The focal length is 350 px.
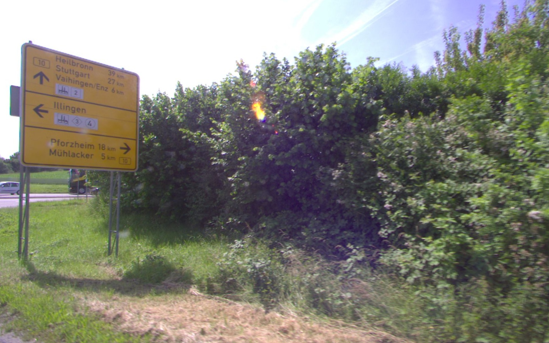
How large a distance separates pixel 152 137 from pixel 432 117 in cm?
846

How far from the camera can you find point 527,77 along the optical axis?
4167 millimetres

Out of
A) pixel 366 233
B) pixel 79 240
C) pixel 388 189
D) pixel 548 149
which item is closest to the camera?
pixel 548 149

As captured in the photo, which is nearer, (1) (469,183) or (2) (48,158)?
(1) (469,183)

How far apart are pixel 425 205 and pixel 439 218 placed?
0.35m

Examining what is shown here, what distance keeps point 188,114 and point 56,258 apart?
5.36m

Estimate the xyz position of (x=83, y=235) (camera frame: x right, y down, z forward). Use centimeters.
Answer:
(-612, 198, 1160)

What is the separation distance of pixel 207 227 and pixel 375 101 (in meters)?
5.31

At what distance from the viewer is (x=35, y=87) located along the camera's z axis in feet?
25.8

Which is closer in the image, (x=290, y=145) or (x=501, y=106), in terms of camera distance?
(x=501, y=106)

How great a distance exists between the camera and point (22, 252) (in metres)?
7.93

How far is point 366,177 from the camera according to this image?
6588mm

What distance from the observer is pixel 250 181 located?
28.3 ft

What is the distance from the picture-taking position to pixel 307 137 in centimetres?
804

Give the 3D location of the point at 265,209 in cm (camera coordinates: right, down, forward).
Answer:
(-25, 113, 1072)

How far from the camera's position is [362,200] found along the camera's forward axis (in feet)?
21.2

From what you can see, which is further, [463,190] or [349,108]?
[349,108]

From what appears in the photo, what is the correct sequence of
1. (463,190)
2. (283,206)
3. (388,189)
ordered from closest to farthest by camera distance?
(463,190) → (388,189) → (283,206)

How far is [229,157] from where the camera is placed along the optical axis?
9716mm

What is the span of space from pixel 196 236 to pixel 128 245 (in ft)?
5.91

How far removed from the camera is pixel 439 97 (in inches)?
290

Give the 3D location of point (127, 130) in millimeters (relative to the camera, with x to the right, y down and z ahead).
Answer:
(-3772, -1024, 9311)

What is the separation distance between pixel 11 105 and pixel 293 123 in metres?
6.16
